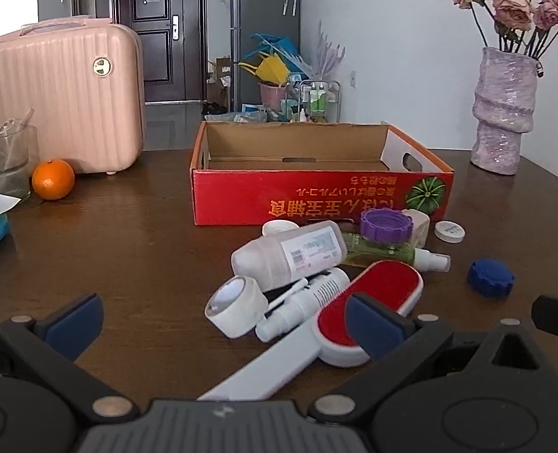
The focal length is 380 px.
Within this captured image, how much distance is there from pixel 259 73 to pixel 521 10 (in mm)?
2464

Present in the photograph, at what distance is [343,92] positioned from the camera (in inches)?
82.57

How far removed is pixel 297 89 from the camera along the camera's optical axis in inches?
82.91

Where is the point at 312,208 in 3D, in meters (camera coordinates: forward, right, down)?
(0.449, 0.040, -0.020)

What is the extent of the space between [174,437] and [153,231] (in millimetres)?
396

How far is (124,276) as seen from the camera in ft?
1.15

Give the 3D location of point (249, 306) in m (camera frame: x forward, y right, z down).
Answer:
(0.275, -0.021, 0.059)

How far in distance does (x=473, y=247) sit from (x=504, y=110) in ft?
1.17

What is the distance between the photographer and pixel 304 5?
2.66 m

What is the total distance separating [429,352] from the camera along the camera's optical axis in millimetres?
83

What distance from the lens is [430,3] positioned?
113.0 cm

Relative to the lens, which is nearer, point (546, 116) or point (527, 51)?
point (527, 51)

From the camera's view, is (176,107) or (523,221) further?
(176,107)

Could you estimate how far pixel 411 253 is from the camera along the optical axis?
368 millimetres

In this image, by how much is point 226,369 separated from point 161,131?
11.644 feet

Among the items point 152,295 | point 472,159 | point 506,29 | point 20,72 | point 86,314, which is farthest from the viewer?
point 472,159

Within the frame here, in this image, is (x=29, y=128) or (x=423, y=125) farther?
(x=423, y=125)

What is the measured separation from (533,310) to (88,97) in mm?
569

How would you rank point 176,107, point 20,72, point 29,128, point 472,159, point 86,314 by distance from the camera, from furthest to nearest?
point 176,107, point 472,159, point 29,128, point 20,72, point 86,314

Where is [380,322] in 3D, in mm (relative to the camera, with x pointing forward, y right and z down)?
(115, 32, 30)

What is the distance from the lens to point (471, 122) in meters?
1.05

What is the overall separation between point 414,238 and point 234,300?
21.5 centimetres

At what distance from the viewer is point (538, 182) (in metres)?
0.66
